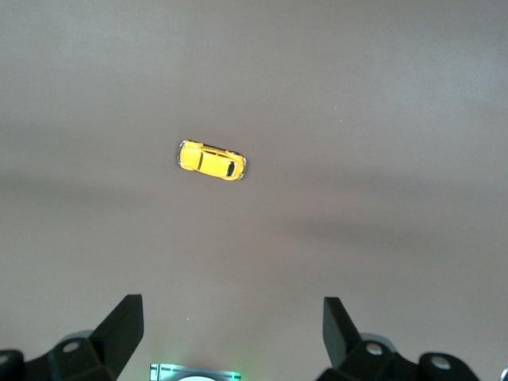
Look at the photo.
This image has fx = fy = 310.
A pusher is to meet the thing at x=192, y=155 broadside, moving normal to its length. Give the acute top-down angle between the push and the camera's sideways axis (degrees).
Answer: approximately 74°
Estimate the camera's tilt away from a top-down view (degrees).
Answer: approximately 17°
